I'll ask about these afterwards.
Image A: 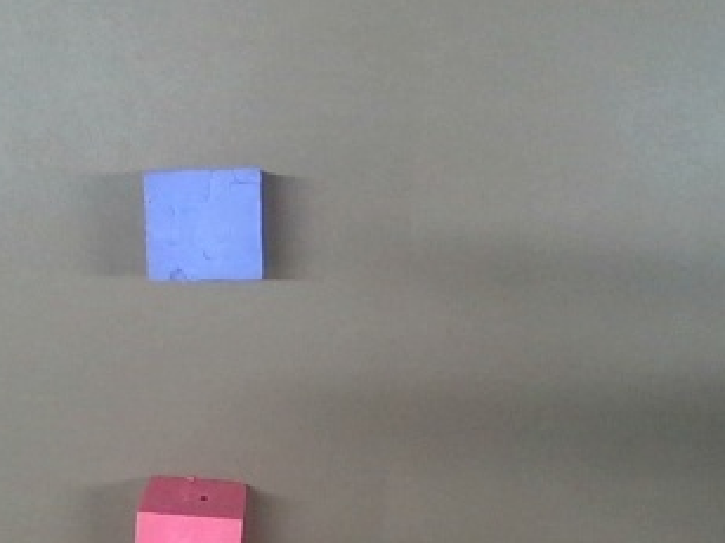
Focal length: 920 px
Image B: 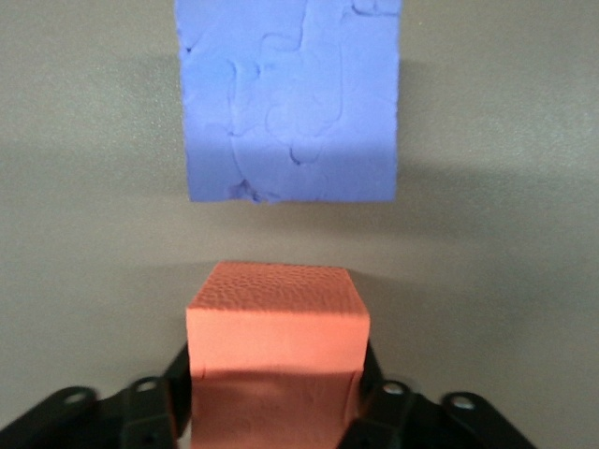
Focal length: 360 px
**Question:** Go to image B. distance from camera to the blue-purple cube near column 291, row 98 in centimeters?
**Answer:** The estimated depth of the blue-purple cube near column 291, row 98 from the camera is 10.1 cm.

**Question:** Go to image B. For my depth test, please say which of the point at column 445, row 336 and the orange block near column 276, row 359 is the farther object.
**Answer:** Of the point at column 445, row 336 and the orange block near column 276, row 359, the one sitting further away is the point at column 445, row 336.

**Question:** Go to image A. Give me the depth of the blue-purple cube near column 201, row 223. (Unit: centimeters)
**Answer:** The depth of the blue-purple cube near column 201, row 223 is 48.3 cm.

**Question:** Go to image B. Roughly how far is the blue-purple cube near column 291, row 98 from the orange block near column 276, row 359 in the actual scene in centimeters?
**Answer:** The distance separating the blue-purple cube near column 291, row 98 and the orange block near column 276, row 359 is roughly 8.2 cm.

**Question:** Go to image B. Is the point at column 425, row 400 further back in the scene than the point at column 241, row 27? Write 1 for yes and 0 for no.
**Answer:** 1

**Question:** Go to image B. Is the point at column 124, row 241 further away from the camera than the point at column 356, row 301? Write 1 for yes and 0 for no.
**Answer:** 1

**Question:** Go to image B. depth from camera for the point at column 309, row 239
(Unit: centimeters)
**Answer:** The depth of the point at column 309, row 239 is 17.0 cm.

